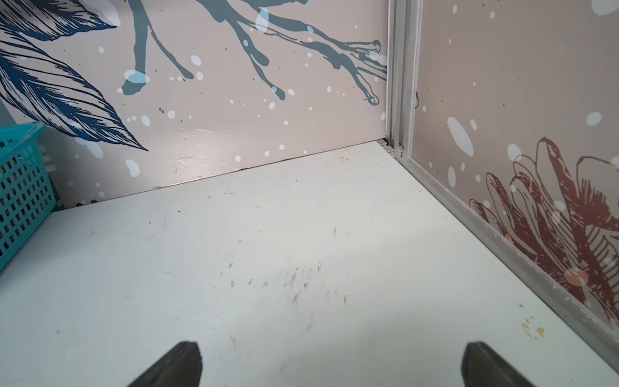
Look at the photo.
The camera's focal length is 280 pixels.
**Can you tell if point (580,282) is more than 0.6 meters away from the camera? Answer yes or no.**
no

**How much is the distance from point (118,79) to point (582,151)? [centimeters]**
57.6 centimeters

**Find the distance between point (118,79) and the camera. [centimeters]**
42.8 centimeters

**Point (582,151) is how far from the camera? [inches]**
9.3 inches

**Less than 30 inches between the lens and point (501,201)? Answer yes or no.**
yes

